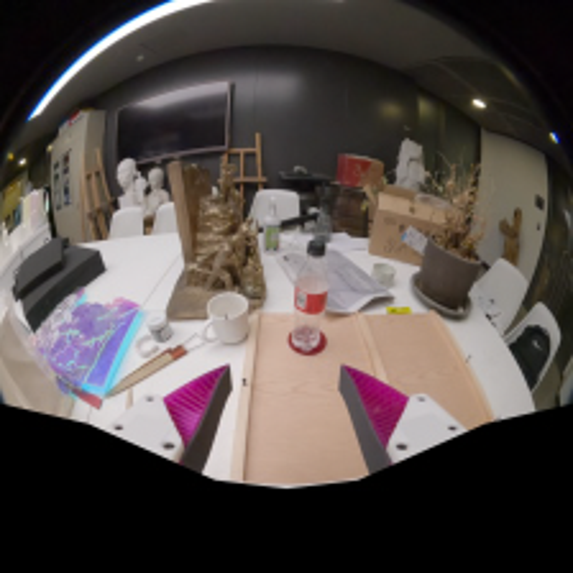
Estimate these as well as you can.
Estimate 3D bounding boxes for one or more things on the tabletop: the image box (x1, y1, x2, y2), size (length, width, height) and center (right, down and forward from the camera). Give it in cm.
- white mug: [202, 292, 248, 343], [10.6, 9.7, 8.8], [-13.8, 7.9, 49.1] cm

